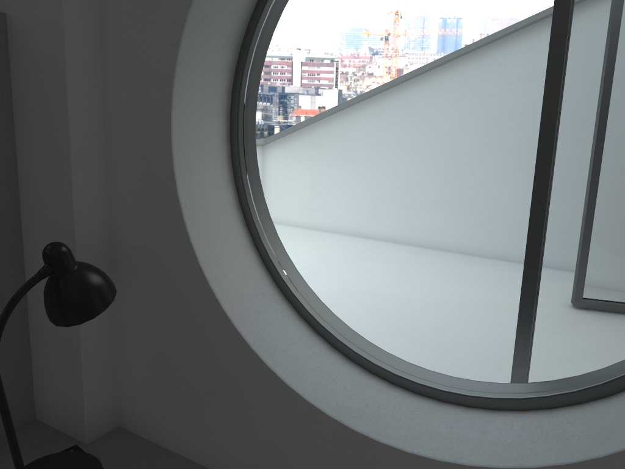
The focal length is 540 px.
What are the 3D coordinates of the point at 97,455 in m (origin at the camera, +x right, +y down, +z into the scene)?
(-0.68, 0.76, 1.73)

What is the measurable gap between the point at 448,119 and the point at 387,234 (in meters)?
5.05

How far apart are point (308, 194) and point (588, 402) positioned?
2082 centimetres

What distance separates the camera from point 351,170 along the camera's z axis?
21.8 metres

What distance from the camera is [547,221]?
33513 mm

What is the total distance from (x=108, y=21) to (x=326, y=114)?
20.4m

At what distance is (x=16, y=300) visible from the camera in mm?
1257

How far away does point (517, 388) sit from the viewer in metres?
17.0

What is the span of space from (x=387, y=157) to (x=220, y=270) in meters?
20.4

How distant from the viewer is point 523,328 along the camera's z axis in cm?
1757

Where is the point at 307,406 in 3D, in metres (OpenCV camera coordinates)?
(-0.01, 0.50, 1.45)

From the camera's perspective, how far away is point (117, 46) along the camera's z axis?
161 centimetres

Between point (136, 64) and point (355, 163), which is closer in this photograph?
point (136, 64)

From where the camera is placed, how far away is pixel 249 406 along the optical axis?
1.55 m

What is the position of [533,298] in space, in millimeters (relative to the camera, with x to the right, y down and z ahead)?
(7191, 2608, 17631)

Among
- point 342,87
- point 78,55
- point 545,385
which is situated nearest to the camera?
point 78,55

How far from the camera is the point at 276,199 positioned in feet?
72.6

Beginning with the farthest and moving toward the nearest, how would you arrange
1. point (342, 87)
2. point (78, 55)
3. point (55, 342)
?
point (342, 87), point (55, 342), point (78, 55)

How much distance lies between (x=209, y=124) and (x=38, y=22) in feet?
1.84

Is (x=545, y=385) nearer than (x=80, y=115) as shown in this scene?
No

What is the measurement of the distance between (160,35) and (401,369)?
1776cm

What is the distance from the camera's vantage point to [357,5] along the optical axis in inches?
1220

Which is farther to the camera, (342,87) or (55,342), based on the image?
(342,87)
